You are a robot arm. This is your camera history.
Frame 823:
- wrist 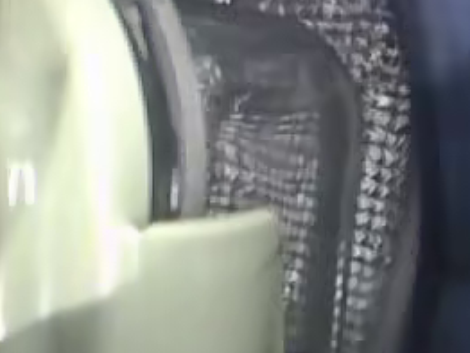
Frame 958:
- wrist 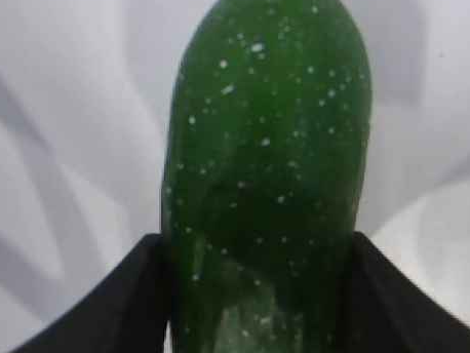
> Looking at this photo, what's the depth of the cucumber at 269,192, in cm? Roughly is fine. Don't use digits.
Nine centimetres
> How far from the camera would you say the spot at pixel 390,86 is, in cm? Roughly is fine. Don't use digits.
Twelve centimetres
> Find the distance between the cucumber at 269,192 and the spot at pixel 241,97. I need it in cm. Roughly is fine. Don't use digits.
Two centimetres
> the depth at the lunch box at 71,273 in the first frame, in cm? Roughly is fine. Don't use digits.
Nine centimetres
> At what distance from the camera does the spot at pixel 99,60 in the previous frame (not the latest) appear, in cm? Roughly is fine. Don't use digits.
Nine centimetres
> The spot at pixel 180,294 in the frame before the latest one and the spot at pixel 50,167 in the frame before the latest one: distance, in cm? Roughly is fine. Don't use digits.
Two centimetres
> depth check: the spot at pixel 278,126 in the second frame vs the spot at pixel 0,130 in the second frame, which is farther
The spot at pixel 0,130 in the second frame
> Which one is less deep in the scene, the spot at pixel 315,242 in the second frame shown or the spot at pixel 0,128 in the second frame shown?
The spot at pixel 315,242 in the second frame shown
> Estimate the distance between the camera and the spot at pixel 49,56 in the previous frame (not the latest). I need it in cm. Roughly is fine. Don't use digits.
Ten centimetres
